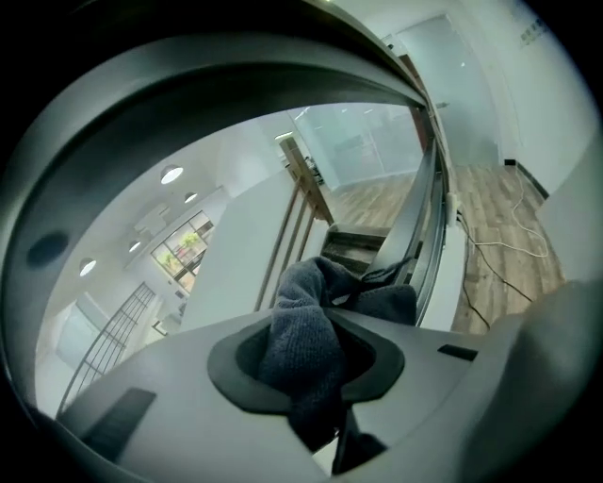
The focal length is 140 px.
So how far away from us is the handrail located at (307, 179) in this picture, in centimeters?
About 162.5 cm.
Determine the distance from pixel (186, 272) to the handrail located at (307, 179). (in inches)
About 288.2 in.
